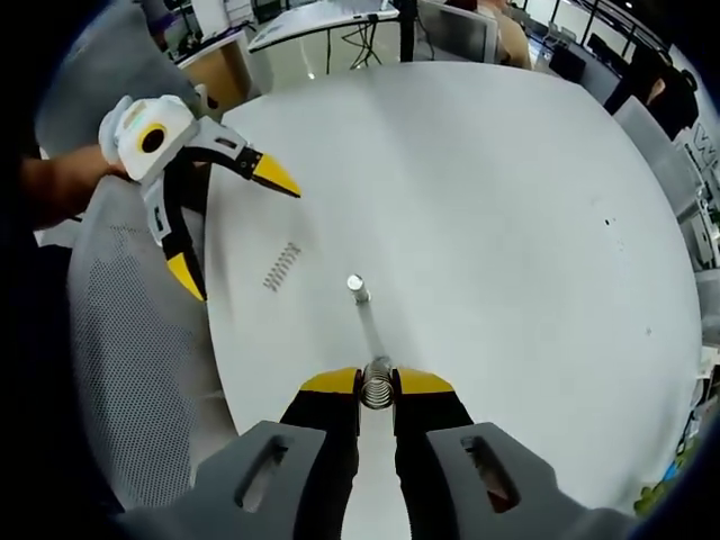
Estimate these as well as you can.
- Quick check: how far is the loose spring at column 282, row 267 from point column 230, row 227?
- About 0.101 m
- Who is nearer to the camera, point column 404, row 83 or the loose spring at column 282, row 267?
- The loose spring at column 282, row 267
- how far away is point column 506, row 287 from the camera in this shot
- About 0.219 m
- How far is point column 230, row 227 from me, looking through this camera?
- About 0.262 m
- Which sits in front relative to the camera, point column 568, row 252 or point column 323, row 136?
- Point column 568, row 252
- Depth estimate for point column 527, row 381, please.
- About 0.183 m
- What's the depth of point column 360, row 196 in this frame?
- About 0.264 m
